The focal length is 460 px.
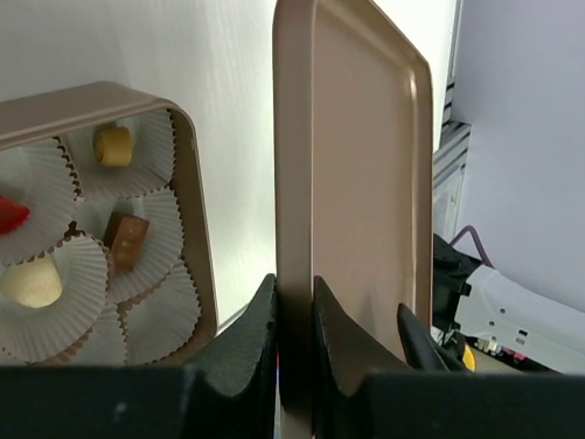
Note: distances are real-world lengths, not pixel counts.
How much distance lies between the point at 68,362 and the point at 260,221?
200 millimetres

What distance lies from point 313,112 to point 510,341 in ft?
1.39

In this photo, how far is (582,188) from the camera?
66.9cm

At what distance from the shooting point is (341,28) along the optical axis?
6.80 inches

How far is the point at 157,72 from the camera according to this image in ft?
0.95

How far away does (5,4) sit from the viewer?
21.7 centimetres

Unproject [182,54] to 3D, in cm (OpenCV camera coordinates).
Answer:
(-7.1, -10.7, 29.8)

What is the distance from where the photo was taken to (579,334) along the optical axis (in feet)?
1.37

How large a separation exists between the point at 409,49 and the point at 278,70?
142mm

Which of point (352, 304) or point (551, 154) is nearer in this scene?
point (352, 304)

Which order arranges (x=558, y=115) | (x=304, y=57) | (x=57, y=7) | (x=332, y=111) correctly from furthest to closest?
(x=558, y=115)
(x=57, y=7)
(x=332, y=111)
(x=304, y=57)

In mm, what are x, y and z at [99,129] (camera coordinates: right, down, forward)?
(-109, -51, 261)

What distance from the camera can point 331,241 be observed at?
172mm

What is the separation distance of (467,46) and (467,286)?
0.41m

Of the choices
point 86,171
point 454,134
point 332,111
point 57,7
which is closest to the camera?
point 332,111

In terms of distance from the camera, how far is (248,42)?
336mm

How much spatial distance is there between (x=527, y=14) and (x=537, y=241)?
14.08 inches

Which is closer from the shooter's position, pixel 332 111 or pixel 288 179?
pixel 288 179

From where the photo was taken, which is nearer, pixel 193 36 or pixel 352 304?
pixel 352 304

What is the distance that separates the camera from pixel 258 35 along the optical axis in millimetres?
342

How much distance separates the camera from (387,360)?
8.3cm

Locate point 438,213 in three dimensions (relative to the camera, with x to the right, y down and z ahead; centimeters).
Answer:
(24.0, -1.1, 74.8)
